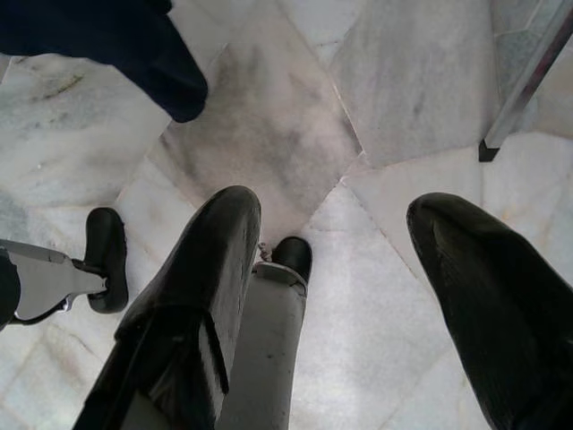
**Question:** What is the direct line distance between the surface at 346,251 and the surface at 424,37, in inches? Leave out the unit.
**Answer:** 15.5

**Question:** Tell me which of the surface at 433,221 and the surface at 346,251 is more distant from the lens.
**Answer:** surface at 346,251

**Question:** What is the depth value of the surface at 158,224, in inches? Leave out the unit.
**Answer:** 26.3

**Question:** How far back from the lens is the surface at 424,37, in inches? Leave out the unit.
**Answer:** 24.6

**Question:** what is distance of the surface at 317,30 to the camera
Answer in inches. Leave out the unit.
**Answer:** 25.2

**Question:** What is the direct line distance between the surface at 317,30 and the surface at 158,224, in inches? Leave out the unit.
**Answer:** 17.7

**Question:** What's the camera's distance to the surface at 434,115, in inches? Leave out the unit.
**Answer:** 24.5

